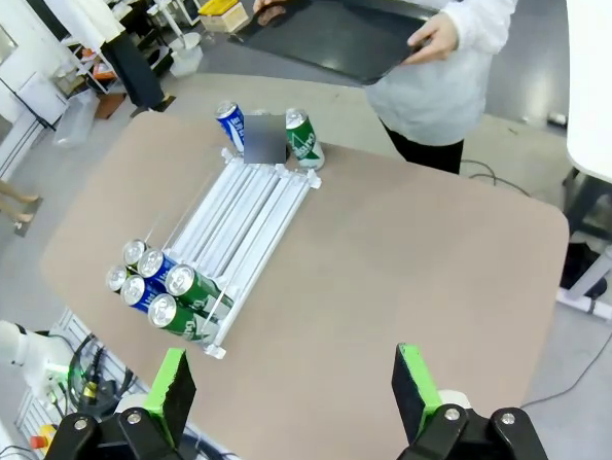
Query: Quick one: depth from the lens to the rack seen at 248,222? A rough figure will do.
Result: 0.7m
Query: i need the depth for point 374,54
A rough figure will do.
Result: 0.6m
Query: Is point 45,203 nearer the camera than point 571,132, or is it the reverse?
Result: point 571,132
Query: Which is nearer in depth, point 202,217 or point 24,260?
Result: point 202,217
